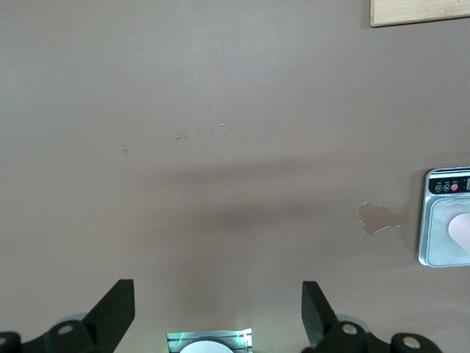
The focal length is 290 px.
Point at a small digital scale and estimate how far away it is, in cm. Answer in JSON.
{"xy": [444, 234], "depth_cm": 54.0}
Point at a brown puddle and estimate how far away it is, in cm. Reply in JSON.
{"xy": [376, 217], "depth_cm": 56.3}
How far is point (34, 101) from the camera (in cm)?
50.6
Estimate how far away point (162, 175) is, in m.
0.541
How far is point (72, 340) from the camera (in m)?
0.098
